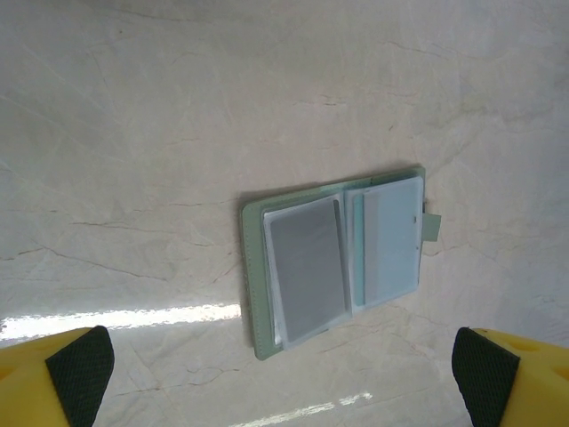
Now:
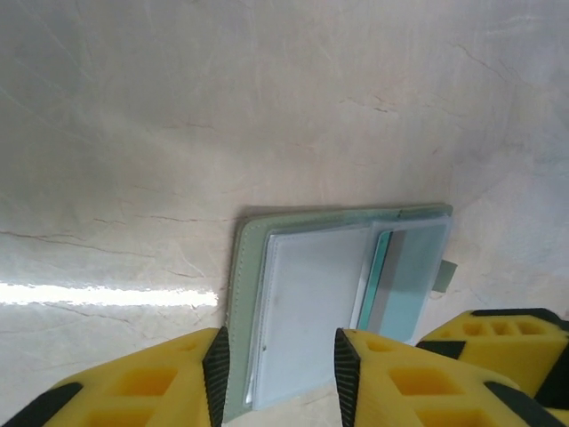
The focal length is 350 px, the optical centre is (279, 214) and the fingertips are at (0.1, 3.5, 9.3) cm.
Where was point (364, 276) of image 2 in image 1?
[350, 236]
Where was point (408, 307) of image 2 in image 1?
[401, 260]
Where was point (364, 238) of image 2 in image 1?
[341, 205]
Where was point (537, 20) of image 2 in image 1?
[462, 4]
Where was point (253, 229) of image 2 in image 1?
[250, 210]
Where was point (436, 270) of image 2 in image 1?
[419, 223]
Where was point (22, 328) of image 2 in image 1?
[100, 285]
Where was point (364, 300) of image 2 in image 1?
[355, 256]
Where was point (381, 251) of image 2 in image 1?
[358, 212]
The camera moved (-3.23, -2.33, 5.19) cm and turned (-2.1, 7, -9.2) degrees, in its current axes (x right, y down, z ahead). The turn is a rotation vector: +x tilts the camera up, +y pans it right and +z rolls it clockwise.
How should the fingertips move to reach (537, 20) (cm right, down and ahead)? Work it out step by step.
In image 1: (462, 4)
Lens distortion: small
Without the rotation = (462, 4) rotated by (2.1, -7, 9.2) degrees = (444, 27)
Parallax in x = 444 − 537 = -93 px
Pixels from centre = 444 − 279 = 165 px
Depth = (focal length × move right − pixels from centre × move ahead) ÷ parallax = (350 × (-3.23) − 165 × 5.19) ÷ (-93) = (-1130.5 − 856.35) ÷ (-93) = -1986.85 ÷ (-93) = 21.4 cm
Right of the camera ≈ 15.9 cm
Down from the camera ≈ -12.0 cm
From the fingertips = (right, down, depth) − fingertips = (15.9, -12.0, 21.4) − (0.1, 3.5, 9.3) = (15.8, -15.5, 12.1) cm
Would closing now pinch that exact spot? no
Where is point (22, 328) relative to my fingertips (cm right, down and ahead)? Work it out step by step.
In image 1: (100, 285)
Lens distortion: small
Without the rotation = (100, 285) rotated by (2.1, -7, 9.2) degrees = (35, 242)
Parallax in y = 242 − 328 = -86 px
Pixels from centre = 242 − 214 = 28 px
Depth = (focal length × move down − pixels from centre × move ahead) ÷ parallax = (350 × (-2.33) − 28 × 5.19) ÷ (-86) = (-815.5 − 145.32) ÷ (-86) = -960.82 ÷ (-86) = 11.2 cm
Right of the camera = (x − centre x) × depth ÷ focal length = (22 − 279) × 11.2 ÷ 350 = -8.2 cm
Down from the camera = (y − centre y) × depth ÷ focal length = (328 − 214) × 11.2 ÷ 350 = 3.6 cm
From the fingertips = (right, down, depth) − fingertips = (-8.2, 3.6, 11.2) − (0.1, 3.5, 9.3) = (-8.3, 0.1, 1.9) cm
Would closing now pinch that exact spot? no
